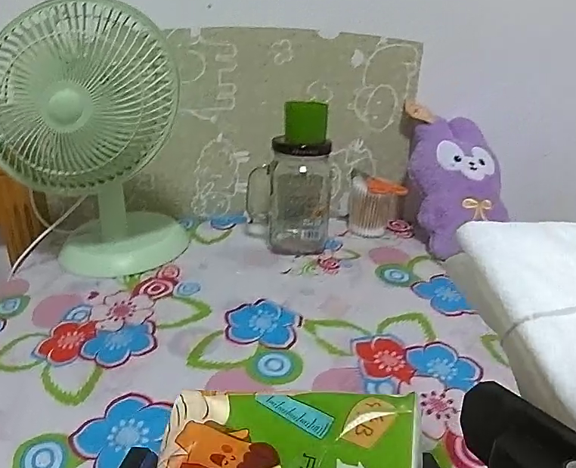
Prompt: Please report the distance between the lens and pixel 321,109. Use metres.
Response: approximately 0.533 metres

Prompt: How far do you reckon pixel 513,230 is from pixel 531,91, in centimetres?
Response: approximately 68.1 centimetres

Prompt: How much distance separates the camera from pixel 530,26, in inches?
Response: approximately 24.3 inches

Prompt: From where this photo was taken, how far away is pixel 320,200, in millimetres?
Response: approximately 556 millimetres

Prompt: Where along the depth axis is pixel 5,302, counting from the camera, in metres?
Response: approximately 0.458 metres

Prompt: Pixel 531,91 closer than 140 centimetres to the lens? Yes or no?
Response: yes

